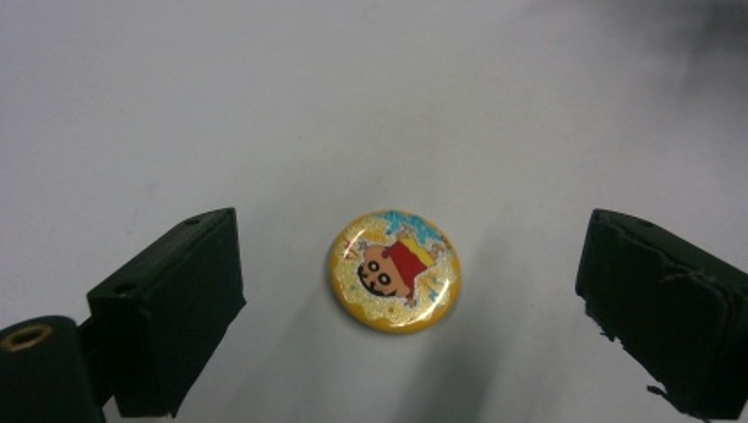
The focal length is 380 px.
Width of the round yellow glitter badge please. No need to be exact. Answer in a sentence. I'd estimate 4 cm.
